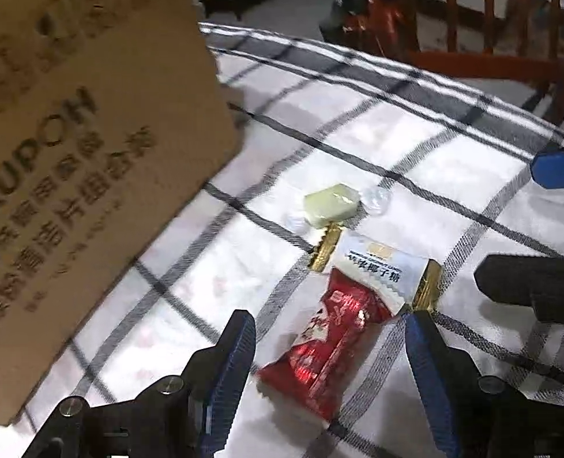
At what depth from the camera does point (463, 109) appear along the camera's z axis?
19.9 cm

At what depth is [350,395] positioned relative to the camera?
0.419 ft

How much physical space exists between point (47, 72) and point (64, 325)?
4.87 inches

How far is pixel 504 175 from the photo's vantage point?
6.59 inches

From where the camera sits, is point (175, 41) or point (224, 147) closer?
point (175, 41)

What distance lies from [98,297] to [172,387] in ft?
0.384

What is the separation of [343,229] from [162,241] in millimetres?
99

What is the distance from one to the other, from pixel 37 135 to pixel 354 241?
0.462ft

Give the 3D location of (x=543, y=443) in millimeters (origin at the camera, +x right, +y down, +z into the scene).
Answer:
(57, 50, 53)

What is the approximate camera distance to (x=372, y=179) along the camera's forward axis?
18.3 cm

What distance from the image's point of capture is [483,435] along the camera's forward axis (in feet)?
0.194

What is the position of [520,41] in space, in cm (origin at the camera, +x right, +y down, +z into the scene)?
(33.0, -27.2, 36.8)

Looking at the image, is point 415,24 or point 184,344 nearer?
point 184,344

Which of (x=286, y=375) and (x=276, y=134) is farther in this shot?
(x=276, y=134)

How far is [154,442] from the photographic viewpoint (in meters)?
0.061

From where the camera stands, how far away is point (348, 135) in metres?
0.205

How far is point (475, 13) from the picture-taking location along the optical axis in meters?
1.313

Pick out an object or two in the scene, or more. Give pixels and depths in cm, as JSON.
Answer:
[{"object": "table", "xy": [450, 158], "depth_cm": 18.1}, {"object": "red snack packet", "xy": [323, 349], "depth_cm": 12.2}, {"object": "pale green wrapped candy", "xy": [332, 204], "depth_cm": 16.8}]
